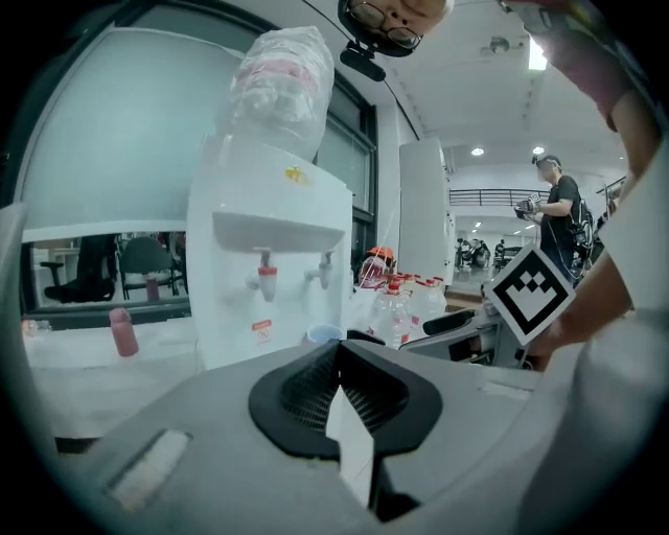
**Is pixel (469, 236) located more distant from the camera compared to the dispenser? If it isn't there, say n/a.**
yes

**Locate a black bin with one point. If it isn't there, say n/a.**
n/a

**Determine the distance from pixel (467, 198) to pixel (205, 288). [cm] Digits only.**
856.5

